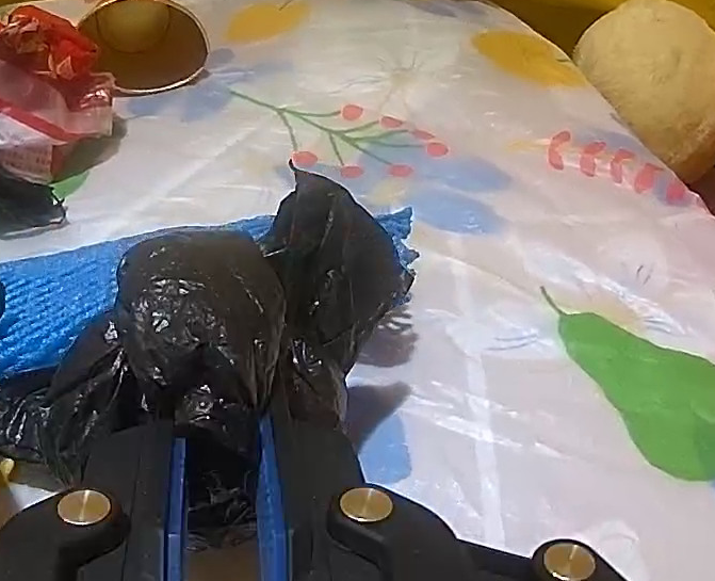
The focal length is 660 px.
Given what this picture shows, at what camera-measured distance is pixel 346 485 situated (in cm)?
8.8

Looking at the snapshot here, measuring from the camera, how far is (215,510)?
111mm

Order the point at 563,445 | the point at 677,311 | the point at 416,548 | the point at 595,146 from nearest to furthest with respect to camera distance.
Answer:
1. the point at 416,548
2. the point at 563,445
3. the point at 677,311
4. the point at 595,146

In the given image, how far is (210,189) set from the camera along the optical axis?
28.7 centimetres

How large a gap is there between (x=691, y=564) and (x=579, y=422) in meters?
0.060

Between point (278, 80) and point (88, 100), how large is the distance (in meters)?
0.120

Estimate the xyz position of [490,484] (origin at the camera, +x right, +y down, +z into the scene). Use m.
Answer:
(0.040, 0.055, 0.182)

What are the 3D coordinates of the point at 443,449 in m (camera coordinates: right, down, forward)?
(0.027, 0.047, 0.191)

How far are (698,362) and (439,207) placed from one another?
0.129 m

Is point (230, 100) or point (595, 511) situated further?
point (230, 100)

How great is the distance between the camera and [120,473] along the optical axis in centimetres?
8.4

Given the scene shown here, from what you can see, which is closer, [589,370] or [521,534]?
[521,534]

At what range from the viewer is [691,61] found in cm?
40.4

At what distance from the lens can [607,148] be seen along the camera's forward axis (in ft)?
1.074

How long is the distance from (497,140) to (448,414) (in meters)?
0.177

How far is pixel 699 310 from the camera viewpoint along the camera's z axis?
240 mm

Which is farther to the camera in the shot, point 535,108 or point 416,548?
point 535,108

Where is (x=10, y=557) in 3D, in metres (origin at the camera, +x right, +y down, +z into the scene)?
(-0.038, 0.032, 0.065)

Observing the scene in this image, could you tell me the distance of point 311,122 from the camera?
1.099ft

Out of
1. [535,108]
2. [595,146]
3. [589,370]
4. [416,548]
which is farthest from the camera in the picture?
[535,108]

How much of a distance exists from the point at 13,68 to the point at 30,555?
0.845 feet

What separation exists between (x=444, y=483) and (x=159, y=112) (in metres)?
0.265

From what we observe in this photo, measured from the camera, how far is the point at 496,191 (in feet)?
0.972
